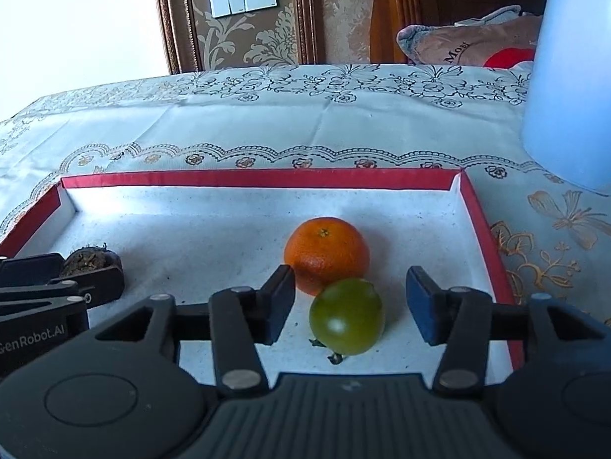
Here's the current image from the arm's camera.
1. Ranking the green tomato at (345, 315) and the orange at (326, 250) by distance from the camera, which comes out farther?
The orange
2. Jaw opening for the green tomato at (345, 315)?
~3.2 cm
3. How far into the scene is the kettle at (605, 97), counting from the camera?
~23.2 cm
4. Please determine how far apart the green tomato at (345, 315) and the kettle at (605, 97) are.
~24.8 cm
